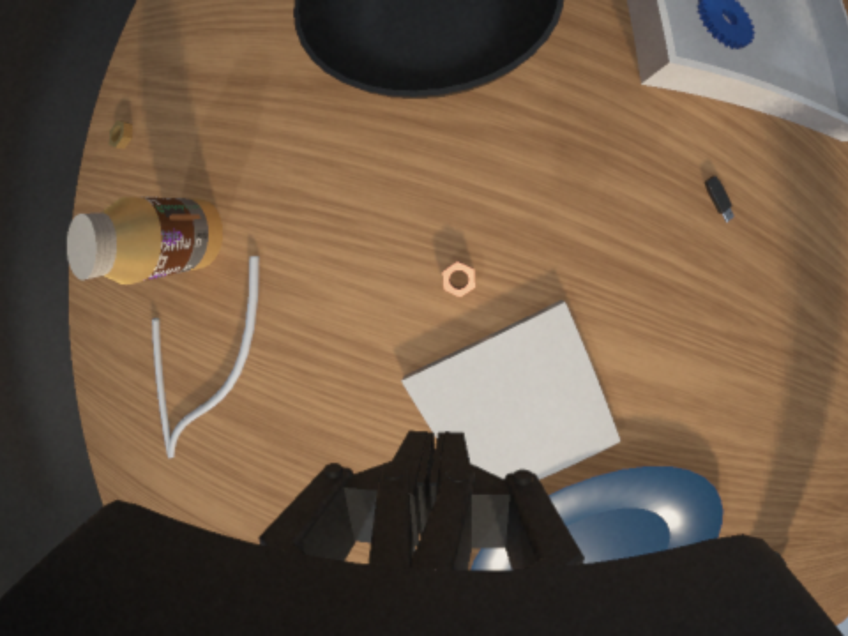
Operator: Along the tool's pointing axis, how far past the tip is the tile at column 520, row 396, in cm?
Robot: 9.5cm
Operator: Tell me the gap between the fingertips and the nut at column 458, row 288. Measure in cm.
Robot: 10.2cm
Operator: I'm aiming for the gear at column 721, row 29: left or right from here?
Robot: Right
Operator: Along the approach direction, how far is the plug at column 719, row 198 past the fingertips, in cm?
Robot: 9.2cm
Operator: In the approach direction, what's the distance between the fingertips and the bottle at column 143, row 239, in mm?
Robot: 30mm
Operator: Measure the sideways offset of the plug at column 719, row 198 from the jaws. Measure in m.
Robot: 0.160m to the right
